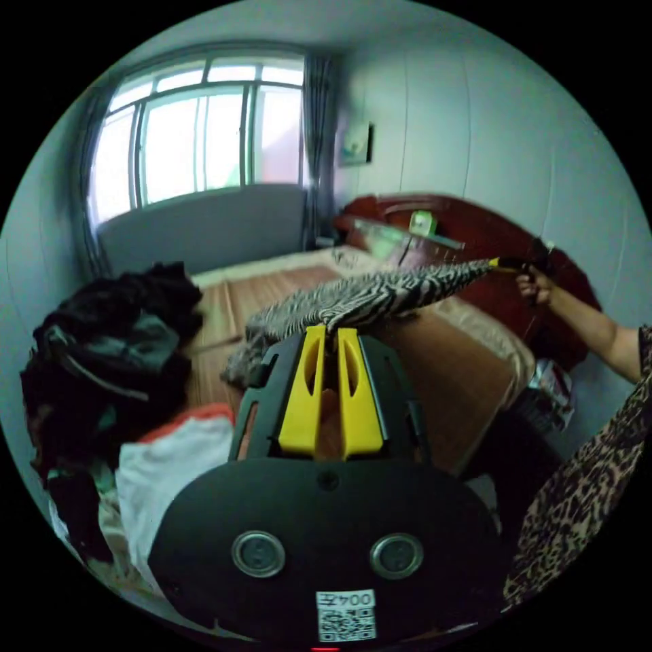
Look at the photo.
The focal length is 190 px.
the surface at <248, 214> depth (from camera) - 205.3 centimetres
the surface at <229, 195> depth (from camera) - 178.8 centimetres
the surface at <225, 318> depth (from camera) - 103.4 centimetres
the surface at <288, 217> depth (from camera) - 234.5 centimetres
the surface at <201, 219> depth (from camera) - 176.3 centimetres
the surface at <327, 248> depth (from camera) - 234.9 centimetres
